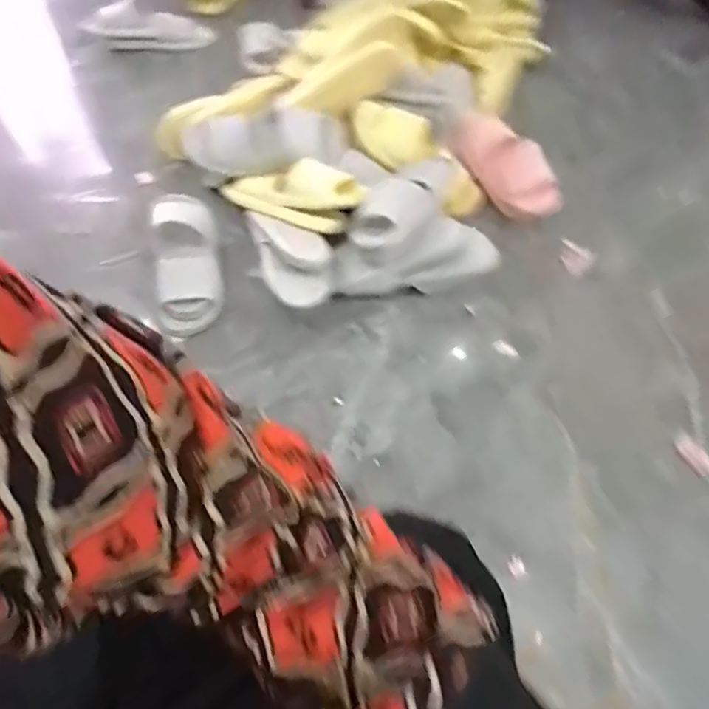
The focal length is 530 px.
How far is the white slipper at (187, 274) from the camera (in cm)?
91.8
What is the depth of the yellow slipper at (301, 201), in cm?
96.7
